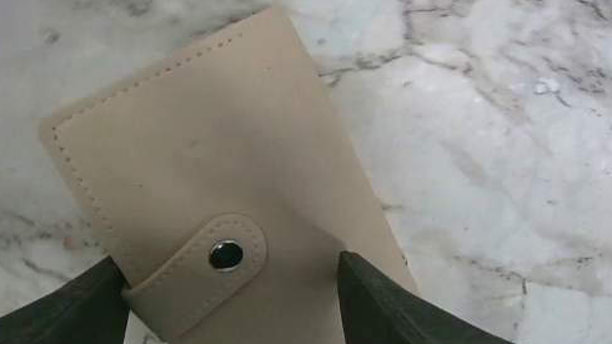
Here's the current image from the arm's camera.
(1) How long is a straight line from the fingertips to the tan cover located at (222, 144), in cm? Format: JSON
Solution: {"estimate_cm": 3.9}
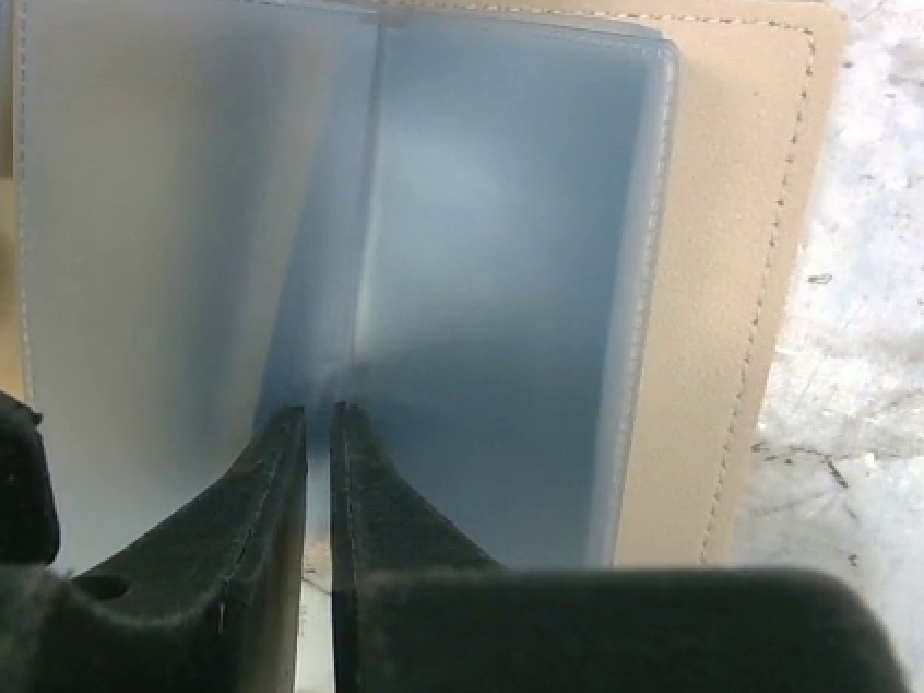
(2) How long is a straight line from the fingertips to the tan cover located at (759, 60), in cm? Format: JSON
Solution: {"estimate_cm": 8.9}
